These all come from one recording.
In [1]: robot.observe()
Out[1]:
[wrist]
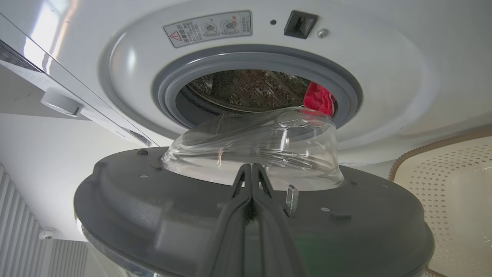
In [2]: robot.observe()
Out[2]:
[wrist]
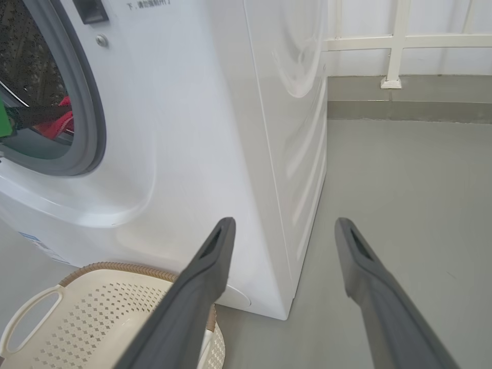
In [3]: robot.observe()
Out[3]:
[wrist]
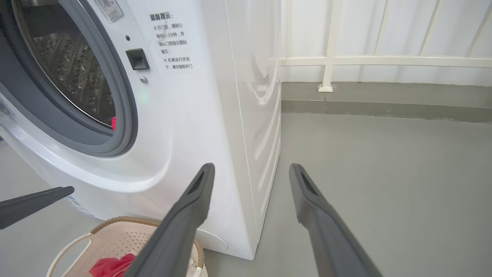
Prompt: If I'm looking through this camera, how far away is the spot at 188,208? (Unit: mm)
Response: 71 millimeters

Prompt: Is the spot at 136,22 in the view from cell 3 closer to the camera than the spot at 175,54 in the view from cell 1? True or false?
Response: true

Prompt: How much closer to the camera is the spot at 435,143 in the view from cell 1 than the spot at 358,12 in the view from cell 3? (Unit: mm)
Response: 465 millimeters

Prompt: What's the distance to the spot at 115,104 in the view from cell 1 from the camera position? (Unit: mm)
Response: 300 millimeters

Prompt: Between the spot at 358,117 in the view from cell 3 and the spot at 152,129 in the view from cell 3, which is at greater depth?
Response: the spot at 358,117 in the view from cell 3

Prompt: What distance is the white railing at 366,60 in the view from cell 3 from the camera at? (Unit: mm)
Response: 851 millimeters

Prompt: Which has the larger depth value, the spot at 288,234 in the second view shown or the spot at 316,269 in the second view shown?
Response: the spot at 316,269 in the second view shown

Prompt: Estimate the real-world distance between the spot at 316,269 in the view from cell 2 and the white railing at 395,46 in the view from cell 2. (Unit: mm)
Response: 760 millimeters

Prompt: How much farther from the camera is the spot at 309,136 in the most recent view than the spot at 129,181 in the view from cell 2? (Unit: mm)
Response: 479 millimeters

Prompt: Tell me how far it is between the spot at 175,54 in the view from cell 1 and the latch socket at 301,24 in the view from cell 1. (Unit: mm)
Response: 132 millimeters

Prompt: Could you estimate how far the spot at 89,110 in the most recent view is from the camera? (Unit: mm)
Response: 440 millimeters

